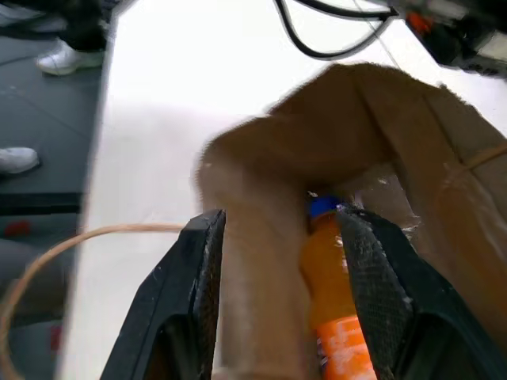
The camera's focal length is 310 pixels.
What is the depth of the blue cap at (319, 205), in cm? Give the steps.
Real size ≈ 2.7 cm
Edge pixels: (309, 209), (339, 199)
Apparent size = √((339 − 309)² + (209 − 199)²) = 32 px
Depth = focal length × real size ÷ apparent size = 310 × 2.7 ÷ 32 = 26.2 cm
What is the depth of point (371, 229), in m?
0.076
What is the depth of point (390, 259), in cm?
6.7
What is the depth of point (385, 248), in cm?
6.9
